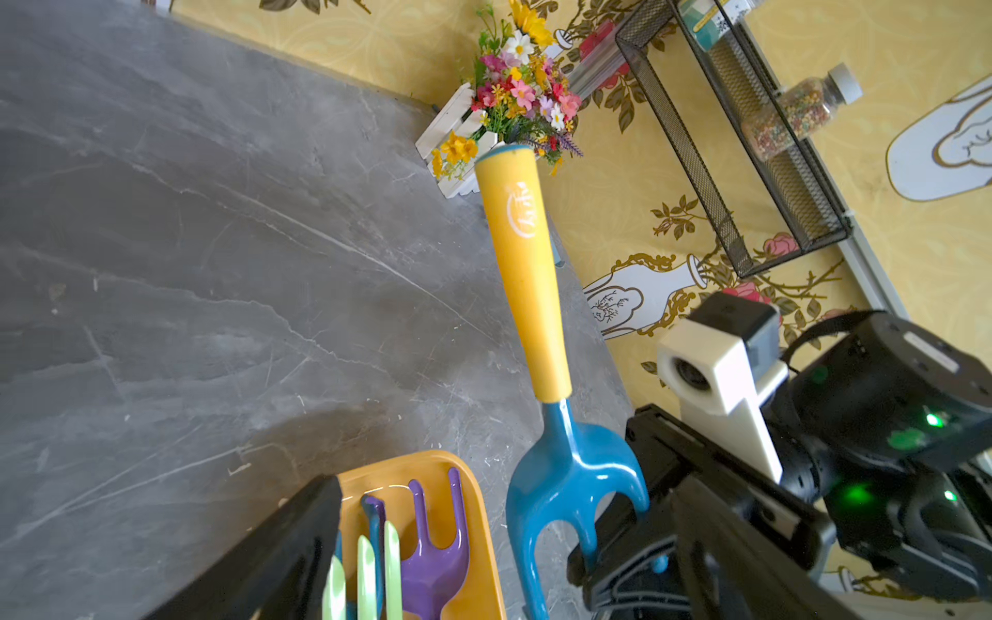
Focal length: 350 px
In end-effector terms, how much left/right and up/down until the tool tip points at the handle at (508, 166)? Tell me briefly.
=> It needs 0.4cm to the right and 7.2cm up.
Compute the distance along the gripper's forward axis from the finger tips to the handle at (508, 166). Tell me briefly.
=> Around 7.2cm to go.
